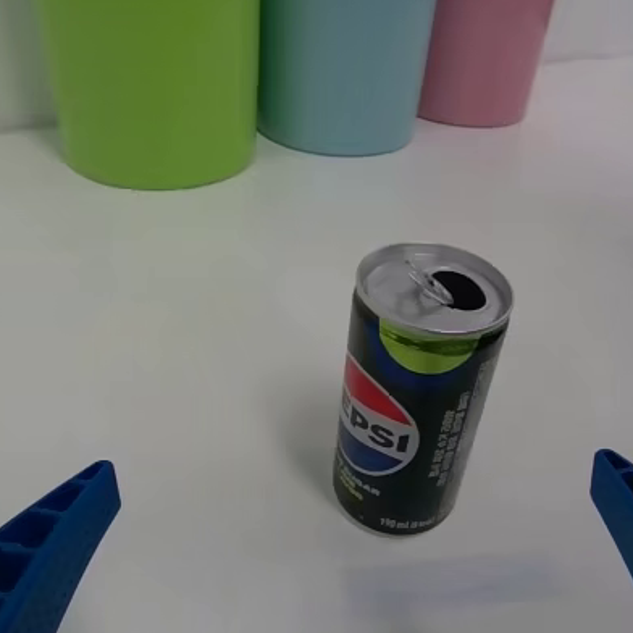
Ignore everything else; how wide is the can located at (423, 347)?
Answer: About 4.8 centimeters.
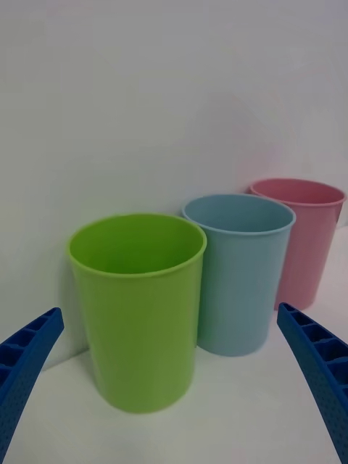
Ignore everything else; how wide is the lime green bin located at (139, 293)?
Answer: About 13.9 centimeters.
